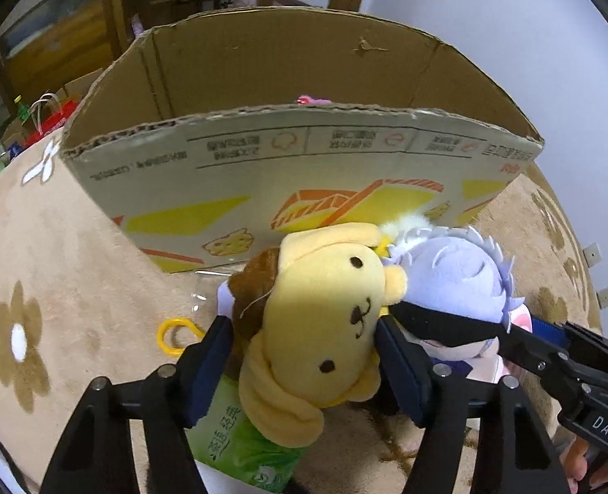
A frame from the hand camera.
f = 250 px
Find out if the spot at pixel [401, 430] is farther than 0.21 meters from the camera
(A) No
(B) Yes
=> (A) No
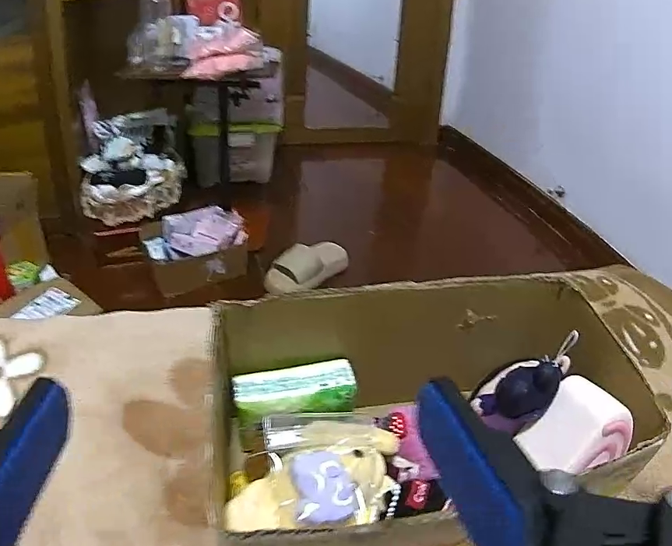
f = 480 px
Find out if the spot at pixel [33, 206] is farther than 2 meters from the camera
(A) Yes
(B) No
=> (B) No
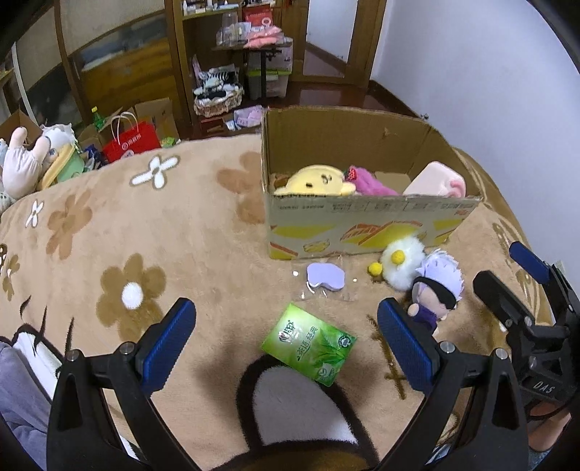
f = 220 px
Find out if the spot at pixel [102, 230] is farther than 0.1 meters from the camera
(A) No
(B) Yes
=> (B) Yes
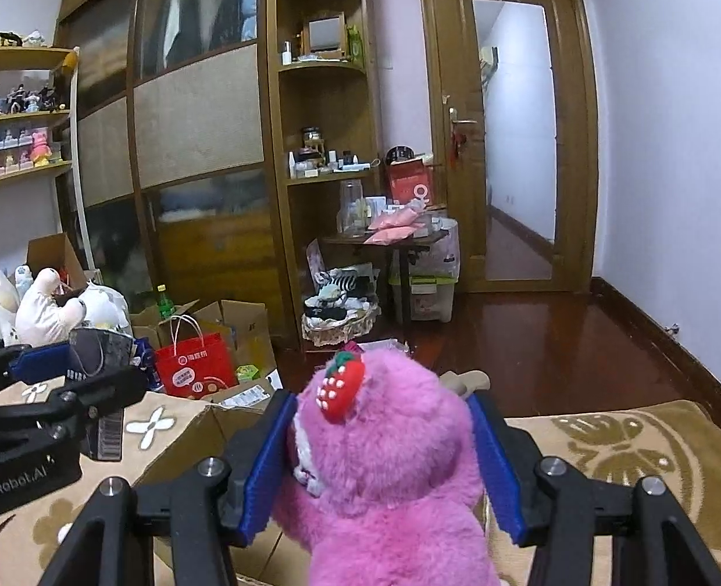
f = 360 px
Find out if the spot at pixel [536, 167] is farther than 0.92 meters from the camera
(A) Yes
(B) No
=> (A) Yes
